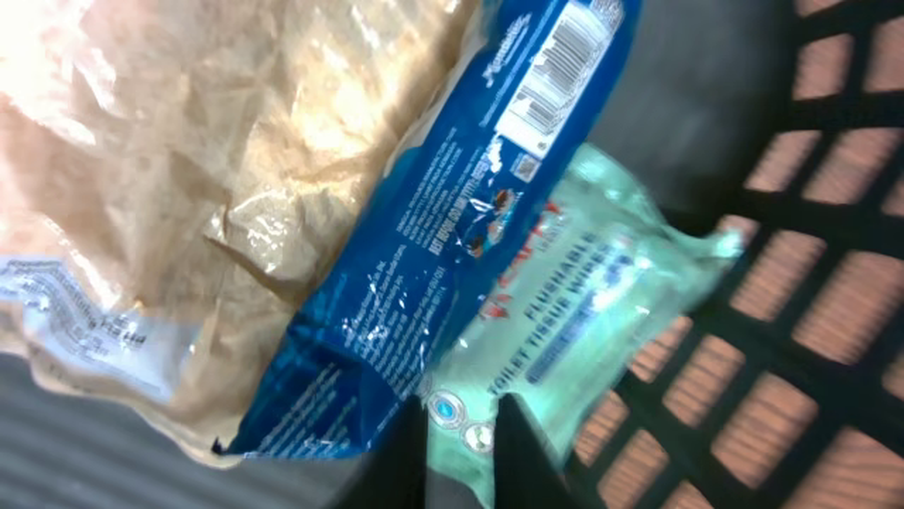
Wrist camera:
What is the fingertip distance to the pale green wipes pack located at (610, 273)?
Approximately 7.5 centimetres.

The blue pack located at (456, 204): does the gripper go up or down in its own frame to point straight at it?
Up.

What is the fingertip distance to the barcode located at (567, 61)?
Approximately 9.6 centimetres.

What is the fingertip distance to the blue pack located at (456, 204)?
Approximately 5.9 centimetres.

